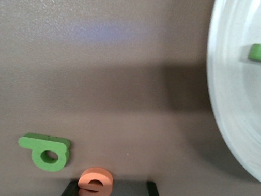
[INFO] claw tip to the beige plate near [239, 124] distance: 11cm.
